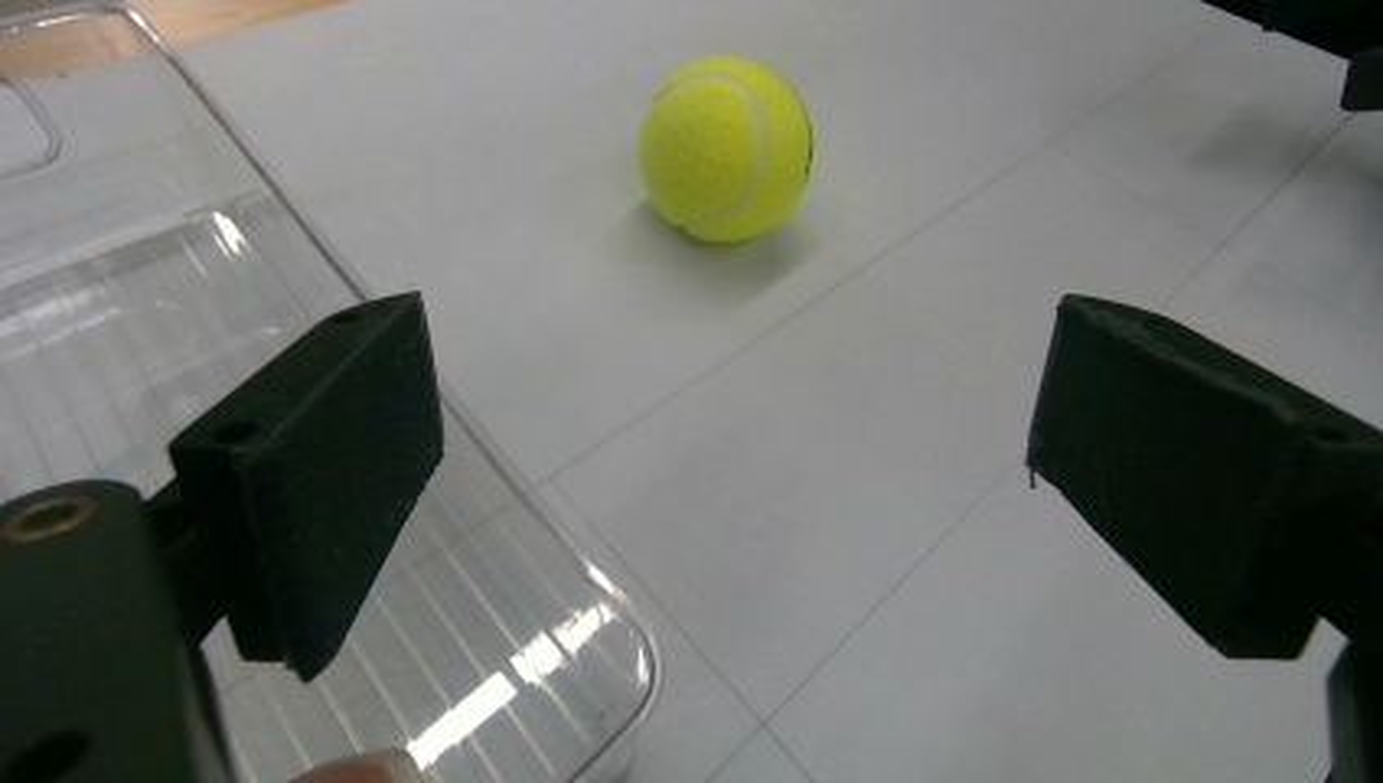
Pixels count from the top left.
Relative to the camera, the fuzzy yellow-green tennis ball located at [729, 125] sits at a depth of 0.24 meters.
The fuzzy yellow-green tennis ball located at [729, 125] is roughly 0.06 meters across.
